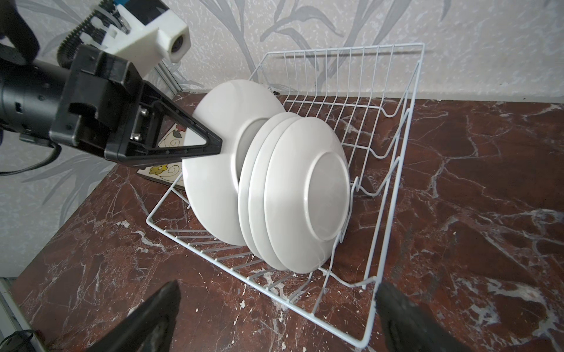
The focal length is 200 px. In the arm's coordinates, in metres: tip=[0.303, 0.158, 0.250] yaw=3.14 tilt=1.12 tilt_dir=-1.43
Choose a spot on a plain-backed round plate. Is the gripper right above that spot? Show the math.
Plain-backed round plate: pixel (257, 223)
Spot straight below the gripper: (321, 317)
Offset right in the image: about -0.045 m
Offset up in the image: about 0.078 m
Image right, in the arm's axes = (cos(yaw), sin(yaw)) = (cos(3.14), sin(3.14)) = (-1.000, 0.002)
Image up, in the arm's axes = (-sin(yaw), cos(yaw)) = (-0.002, -1.000)
Move = offset right * image right + offset up * image up = -0.045 * (-1.000, 0.002) + 0.078 * (-0.002, -1.000) = (0.045, -0.078) m
New position = tip + move = (0.303, 0.158) + (0.045, -0.078) = (0.348, 0.080) m
Distance to move = sqrt(0.045^2 + (-0.078)^2) = 0.090 m
Lined up (within 0.02 m)? 0.090 >= 0.02, so no
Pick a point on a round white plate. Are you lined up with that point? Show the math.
Round white plate: pixel (306, 186)
Spot straight below the gripper: (321, 317)
Offset right in the image: about 0.014 m (measured in the arm's xy plane; from this camera angle, the point appears left of the landing spot)
Offset up in the image: about 0.115 m
Image right, in the arm's axes = (cos(yaw), sin(yaw)) = (cos(3.14), sin(3.14)) = (-1.000, 0.002)
Image up, in the arm's axes = (-sin(yaw), cos(yaw)) = (-0.002, -1.000)
Move = offset right * image right + offset up * image up = 0.014 * (-1.000, 0.002) + 0.115 * (-0.002, -1.000) = (-0.014, -0.115) m
New position = tip + move = (0.303, 0.158) + (-0.014, -0.115) = (0.289, 0.043) m
Distance to move = sqrt((-0.014)^2 + (-0.115)^2) = 0.116 m
Lined up (within 0.02 m)? 0.116 >= 0.02, so no
